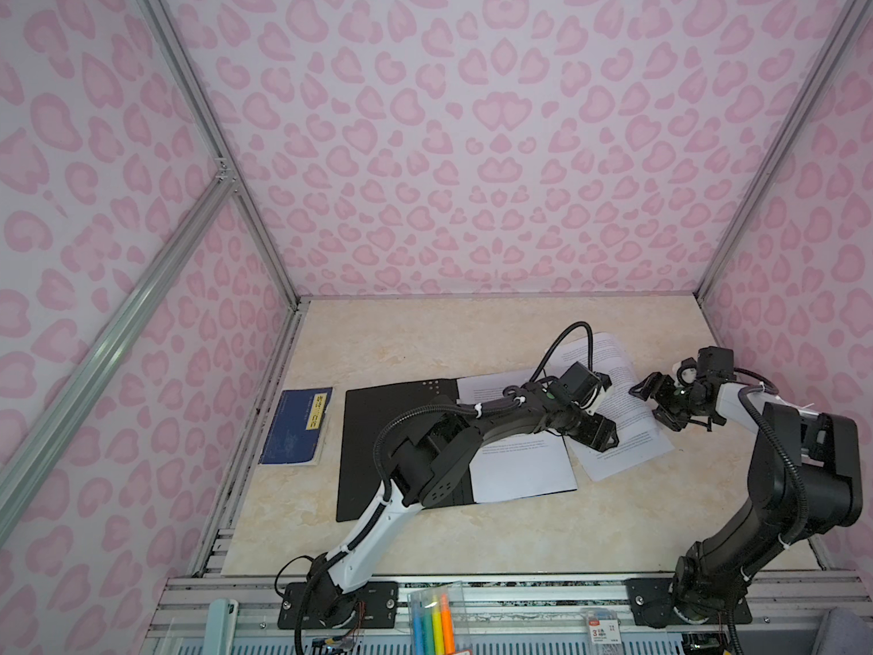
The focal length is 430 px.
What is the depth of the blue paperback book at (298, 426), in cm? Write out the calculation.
Real span ~ 17.6 cm
Opposite edges: (285, 463), (310, 388)
Apparent span = sqrt((310 - 285)**2 + (463 - 388)**2) = 79 px
Distance = focal length * real span / apparent span = 430 * 17.6 / 79 = 95.8 cm
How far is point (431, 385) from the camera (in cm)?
103.9
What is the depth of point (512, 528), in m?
0.834
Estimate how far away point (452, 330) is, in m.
1.163
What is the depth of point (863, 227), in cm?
76.3
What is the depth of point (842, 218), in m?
0.805
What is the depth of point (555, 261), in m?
1.181
